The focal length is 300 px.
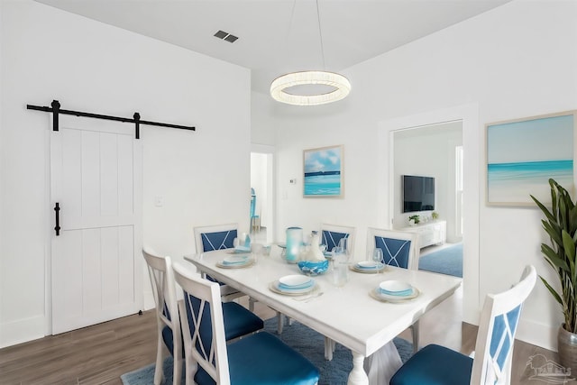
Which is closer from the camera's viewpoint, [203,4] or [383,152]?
[203,4]

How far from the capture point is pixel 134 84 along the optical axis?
3.17 metres

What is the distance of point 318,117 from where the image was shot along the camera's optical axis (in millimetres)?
4477

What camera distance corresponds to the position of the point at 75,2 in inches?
104

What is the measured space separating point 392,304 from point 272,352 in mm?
650

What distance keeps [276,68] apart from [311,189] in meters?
1.83

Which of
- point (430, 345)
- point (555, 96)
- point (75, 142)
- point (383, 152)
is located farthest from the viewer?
point (383, 152)

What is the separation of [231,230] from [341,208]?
1.73 metres

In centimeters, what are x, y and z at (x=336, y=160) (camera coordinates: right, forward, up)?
(69, 420, 45)

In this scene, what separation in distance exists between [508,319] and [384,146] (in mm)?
2672

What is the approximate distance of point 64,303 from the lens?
8.96ft

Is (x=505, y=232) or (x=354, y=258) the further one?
(x=354, y=258)

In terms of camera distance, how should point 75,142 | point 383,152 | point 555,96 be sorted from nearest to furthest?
point 555,96
point 75,142
point 383,152

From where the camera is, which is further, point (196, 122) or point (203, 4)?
point (196, 122)

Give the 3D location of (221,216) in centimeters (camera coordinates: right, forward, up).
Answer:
(-88, 387, -32)

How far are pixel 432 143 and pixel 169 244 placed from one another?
19.7 ft

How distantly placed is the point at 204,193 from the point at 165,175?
53cm

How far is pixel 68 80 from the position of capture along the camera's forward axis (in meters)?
2.78

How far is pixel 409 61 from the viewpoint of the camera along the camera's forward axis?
333 centimetres

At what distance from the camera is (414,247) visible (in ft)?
7.66

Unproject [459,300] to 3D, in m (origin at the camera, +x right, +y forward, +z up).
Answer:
(1.96, 3.39, -1.24)

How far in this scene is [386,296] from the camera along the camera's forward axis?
1.49 meters

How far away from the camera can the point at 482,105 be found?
276 cm
